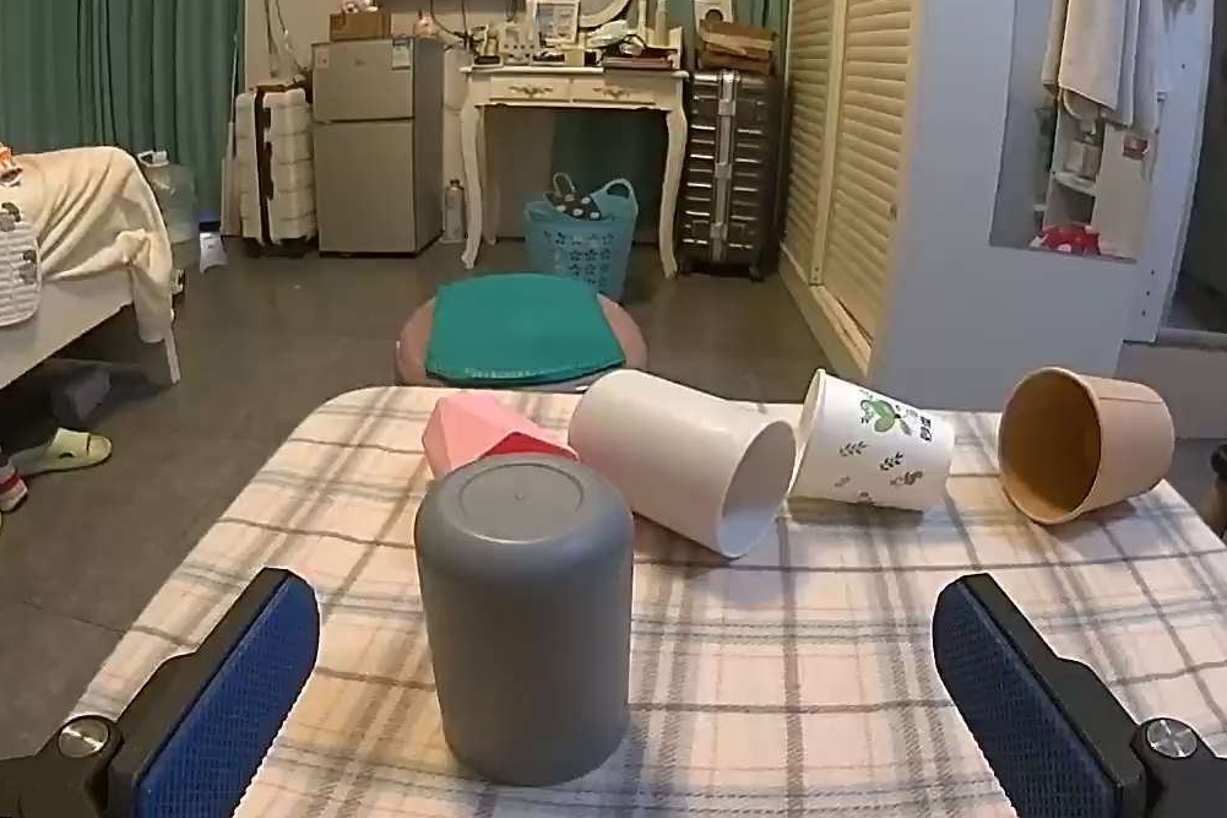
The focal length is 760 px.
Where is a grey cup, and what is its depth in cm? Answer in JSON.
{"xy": [524, 617], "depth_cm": 21.0}
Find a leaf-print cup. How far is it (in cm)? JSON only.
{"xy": [873, 445], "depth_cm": 37.8}
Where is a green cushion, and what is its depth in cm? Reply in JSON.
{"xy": [517, 329], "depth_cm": 77.4}
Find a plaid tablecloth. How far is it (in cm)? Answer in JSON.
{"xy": [775, 752], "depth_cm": 25.2}
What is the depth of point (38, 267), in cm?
110.3
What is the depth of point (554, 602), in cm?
21.1
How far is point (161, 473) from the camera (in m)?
1.289
